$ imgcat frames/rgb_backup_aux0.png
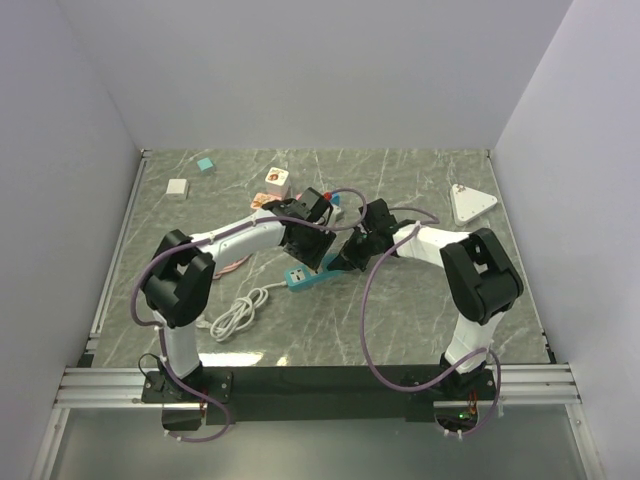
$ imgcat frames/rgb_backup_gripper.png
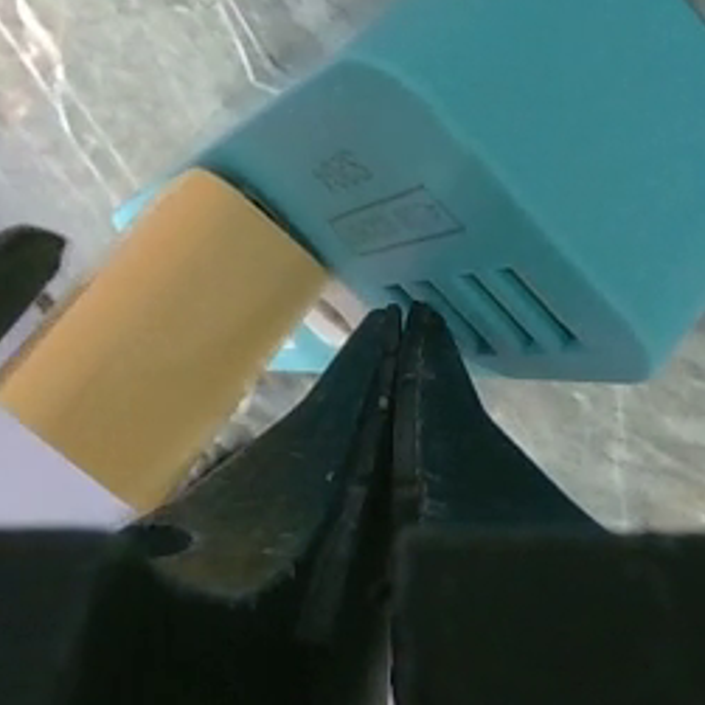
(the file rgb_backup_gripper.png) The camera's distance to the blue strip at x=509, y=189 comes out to 10.7 cm.
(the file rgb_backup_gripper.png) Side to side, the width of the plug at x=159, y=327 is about 2.7 cm.
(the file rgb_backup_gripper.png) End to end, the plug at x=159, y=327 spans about 4.1 cm.
